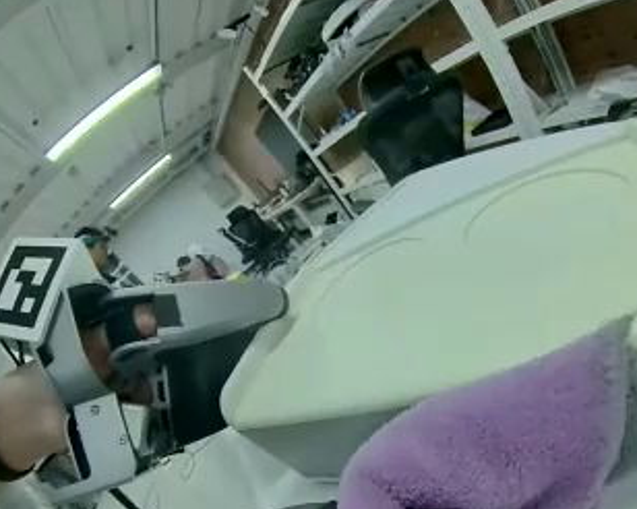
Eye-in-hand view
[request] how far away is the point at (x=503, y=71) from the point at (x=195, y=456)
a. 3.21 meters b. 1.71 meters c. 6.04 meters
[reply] a.
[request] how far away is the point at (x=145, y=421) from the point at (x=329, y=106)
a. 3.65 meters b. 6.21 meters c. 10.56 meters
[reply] a.
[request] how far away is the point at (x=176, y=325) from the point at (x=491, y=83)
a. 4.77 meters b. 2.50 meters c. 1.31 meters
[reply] b.
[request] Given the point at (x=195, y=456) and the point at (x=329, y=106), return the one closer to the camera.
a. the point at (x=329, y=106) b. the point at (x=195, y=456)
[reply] b.
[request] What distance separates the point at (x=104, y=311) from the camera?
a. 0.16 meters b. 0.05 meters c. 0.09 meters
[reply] a.
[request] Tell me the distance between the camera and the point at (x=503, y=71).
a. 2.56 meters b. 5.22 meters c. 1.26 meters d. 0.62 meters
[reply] c.
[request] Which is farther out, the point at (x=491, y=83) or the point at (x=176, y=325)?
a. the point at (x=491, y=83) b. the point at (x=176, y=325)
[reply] a.
